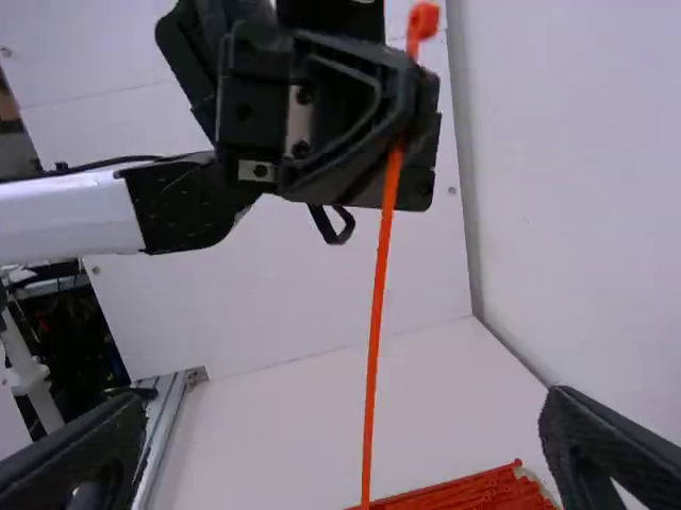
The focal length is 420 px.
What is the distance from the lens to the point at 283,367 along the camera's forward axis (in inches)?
35.77

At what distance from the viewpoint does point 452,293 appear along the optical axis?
37.18 inches

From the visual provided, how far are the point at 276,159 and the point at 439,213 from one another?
2.431ft

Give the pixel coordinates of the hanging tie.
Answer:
(377, 306)

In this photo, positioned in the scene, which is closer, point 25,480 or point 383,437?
point 25,480

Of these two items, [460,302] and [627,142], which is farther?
[460,302]

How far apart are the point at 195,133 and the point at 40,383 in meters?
0.786

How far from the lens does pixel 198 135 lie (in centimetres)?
75.6

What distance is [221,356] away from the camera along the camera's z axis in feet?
2.944

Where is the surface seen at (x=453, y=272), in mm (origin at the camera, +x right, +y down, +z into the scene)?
(249, 28, 930)

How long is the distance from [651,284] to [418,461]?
0.390 metres

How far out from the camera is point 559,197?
0.616 m

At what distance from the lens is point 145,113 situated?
731mm

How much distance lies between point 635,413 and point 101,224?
2.135ft

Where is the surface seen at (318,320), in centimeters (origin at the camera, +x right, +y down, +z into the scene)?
(-5.0, 13.1, 90.4)

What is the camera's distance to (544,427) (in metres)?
0.095

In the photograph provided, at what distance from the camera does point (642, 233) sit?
1.582 feet

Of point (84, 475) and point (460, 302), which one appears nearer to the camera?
point (84, 475)
